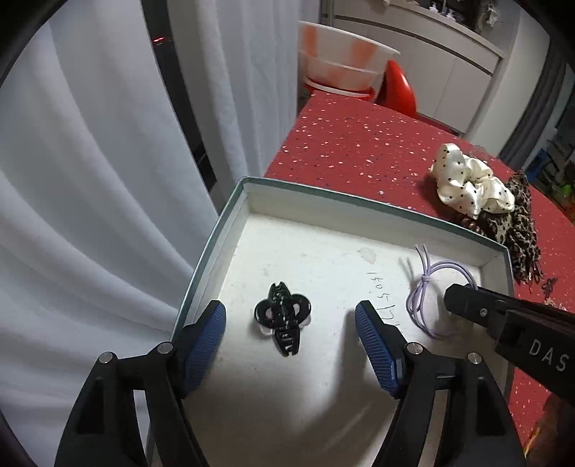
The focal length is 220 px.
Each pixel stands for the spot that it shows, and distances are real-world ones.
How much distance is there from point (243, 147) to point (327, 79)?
57.7cm

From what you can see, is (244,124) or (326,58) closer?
(244,124)

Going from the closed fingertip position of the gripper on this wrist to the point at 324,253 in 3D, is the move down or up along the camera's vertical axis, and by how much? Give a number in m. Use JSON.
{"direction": "up", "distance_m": 0.030}

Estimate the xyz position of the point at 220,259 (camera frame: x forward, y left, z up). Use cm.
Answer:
(12.9, 4.1, -0.8)

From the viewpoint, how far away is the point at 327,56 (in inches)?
23.69

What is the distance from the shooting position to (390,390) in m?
0.063

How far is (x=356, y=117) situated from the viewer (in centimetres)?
23.9

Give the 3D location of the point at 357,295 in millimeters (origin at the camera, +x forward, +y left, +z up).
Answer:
(132, -43, -32)

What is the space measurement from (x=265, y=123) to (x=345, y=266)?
56.0 centimetres

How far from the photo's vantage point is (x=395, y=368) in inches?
2.60

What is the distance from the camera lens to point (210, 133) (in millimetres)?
391

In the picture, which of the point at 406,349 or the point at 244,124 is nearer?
the point at 406,349

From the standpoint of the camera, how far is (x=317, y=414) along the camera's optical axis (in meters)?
0.099

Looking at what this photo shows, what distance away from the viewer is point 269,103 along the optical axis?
538 millimetres

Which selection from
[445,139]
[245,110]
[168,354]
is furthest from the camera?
[245,110]

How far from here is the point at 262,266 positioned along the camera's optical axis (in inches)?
5.61

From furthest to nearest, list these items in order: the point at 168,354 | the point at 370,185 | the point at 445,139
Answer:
1. the point at 445,139
2. the point at 370,185
3. the point at 168,354

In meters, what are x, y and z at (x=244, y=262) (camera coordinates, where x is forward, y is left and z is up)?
(0.144, 0.030, -0.011)

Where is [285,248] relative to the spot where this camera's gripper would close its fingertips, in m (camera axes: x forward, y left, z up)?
(0.018, 0.002, 0.033)

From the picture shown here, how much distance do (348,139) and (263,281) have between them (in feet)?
0.579

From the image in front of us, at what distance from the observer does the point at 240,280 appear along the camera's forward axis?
5.43 inches

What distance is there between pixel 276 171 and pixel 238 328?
134 millimetres

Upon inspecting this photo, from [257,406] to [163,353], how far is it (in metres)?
0.067

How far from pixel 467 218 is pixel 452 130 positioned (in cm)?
170.2

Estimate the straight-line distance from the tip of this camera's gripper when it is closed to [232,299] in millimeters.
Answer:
35

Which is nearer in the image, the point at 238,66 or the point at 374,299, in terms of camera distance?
the point at 374,299

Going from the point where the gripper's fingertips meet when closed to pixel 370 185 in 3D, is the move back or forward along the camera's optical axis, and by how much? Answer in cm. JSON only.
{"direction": "forward", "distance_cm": 5.1}
